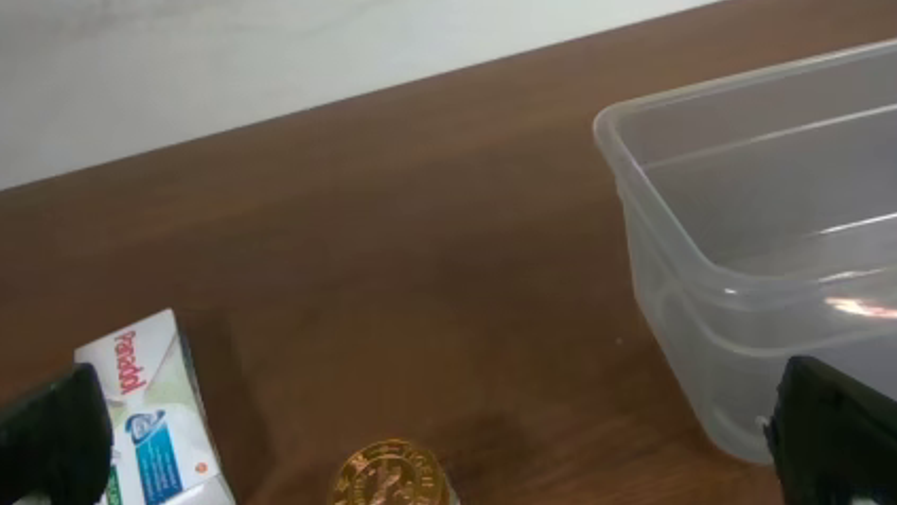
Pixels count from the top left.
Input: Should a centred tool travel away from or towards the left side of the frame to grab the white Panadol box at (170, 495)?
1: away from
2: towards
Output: 2
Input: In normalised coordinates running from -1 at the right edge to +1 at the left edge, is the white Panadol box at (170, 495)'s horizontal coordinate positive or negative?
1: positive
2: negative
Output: 1
